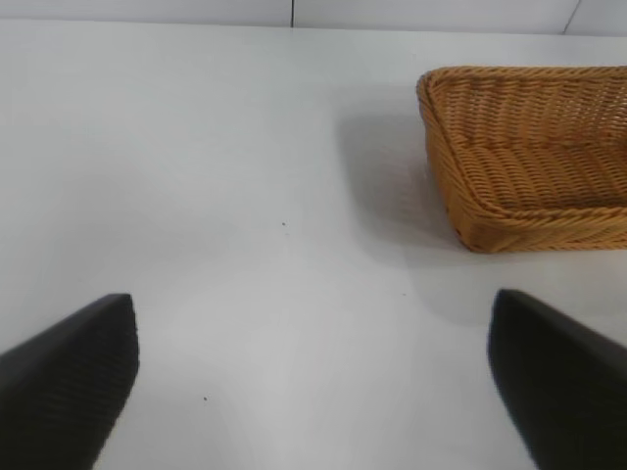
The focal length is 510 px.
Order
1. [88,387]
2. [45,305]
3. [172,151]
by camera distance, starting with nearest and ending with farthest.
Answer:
[88,387] < [45,305] < [172,151]

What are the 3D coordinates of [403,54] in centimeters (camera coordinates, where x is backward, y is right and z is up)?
(-65.3, 11.0, 22.0)

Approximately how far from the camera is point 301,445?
35.9cm

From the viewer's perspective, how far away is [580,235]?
43.9 centimetres

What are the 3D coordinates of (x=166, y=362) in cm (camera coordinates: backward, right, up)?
(-38.5, -11.6, -10.6)

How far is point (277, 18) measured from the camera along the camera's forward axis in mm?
671

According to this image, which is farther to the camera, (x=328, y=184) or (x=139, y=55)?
(x=139, y=55)

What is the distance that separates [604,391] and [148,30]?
0.680 m

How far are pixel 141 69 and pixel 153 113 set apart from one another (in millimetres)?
83

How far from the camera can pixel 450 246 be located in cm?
47.0

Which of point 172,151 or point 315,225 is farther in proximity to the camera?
point 172,151

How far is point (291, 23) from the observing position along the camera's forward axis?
681 mm

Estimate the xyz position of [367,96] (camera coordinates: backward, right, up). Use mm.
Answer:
(-594, 58, 151)

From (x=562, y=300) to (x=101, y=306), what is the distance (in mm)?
430

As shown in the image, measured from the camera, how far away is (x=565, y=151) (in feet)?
1.781

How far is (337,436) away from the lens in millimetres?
364

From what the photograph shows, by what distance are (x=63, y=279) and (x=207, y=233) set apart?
122 mm

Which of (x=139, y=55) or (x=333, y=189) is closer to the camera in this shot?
(x=333, y=189)

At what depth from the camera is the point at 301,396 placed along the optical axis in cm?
37.8

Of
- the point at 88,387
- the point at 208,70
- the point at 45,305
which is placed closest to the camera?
the point at 88,387

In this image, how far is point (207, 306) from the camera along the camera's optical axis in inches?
16.31

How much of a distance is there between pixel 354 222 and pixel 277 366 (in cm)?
15.7

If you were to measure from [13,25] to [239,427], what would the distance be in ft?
1.872
